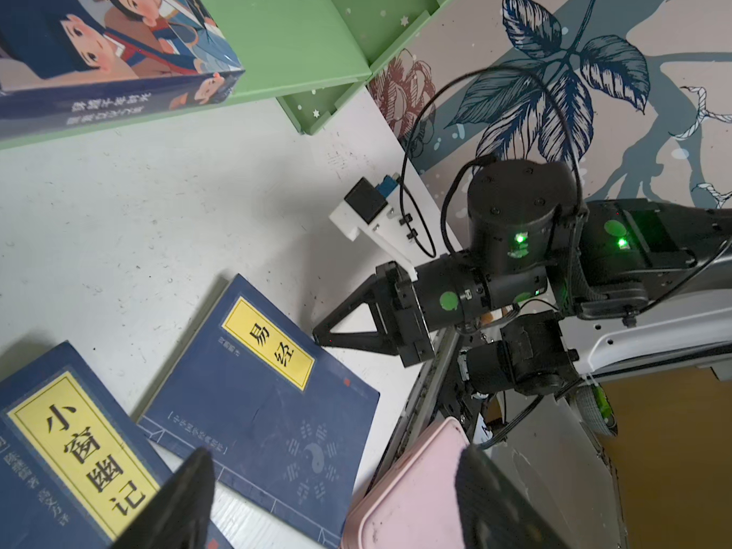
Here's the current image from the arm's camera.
The distance between the lens and the point at (x=306, y=18) is 33 cm.
The distance between the lens and the point at (x=149, y=184) is 29 cm.
The distance between the lens and the point at (x=269, y=182) is 40 cm.
The distance between the lens and the point at (x=490, y=204) is 25 cm.
The distance between the lens and the point at (x=523, y=136) is 67 cm.
The distance between the lens and the point at (x=122, y=504) is 20 cm.
